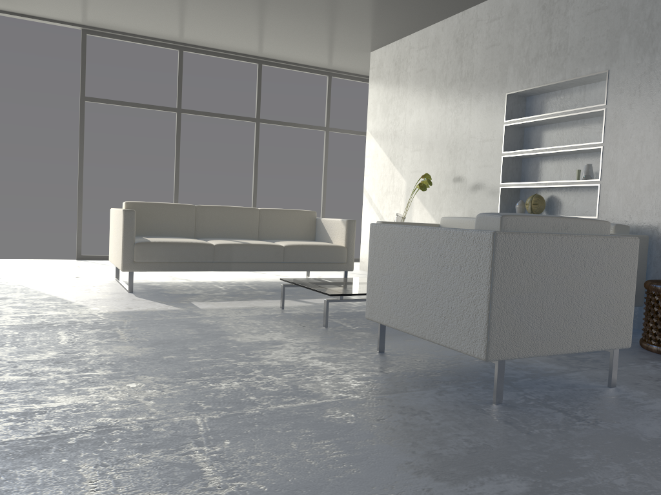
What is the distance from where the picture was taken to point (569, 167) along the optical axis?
4.32 m

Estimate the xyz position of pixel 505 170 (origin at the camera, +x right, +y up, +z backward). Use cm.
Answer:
(143, 63, -467)

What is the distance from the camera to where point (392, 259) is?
7.94 ft

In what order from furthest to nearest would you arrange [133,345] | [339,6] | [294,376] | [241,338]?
[339,6] → [241,338] → [133,345] → [294,376]

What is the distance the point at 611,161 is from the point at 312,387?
9.13ft

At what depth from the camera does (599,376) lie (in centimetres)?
239

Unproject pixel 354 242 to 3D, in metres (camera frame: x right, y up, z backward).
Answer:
(0.20, 0.04, -4.87)

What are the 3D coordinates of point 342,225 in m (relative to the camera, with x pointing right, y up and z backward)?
(0.10, 0.19, -4.90)

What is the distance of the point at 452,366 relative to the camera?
8.03ft

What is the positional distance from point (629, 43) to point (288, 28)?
10.9 ft

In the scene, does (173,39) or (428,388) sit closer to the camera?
(428,388)

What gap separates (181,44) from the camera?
256 inches

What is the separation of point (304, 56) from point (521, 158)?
10.6ft

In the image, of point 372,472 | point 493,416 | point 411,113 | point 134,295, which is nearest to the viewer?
point 372,472

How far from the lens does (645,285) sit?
2999 millimetres

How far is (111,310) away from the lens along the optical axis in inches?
132

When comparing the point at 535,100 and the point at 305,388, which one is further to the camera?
the point at 535,100

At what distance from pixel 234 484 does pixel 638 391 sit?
167cm

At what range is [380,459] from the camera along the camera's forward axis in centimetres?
147

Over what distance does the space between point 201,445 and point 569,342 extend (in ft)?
4.43

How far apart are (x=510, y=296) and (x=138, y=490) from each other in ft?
4.22

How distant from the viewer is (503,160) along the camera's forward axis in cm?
465

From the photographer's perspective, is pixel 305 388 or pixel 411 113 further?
pixel 411 113
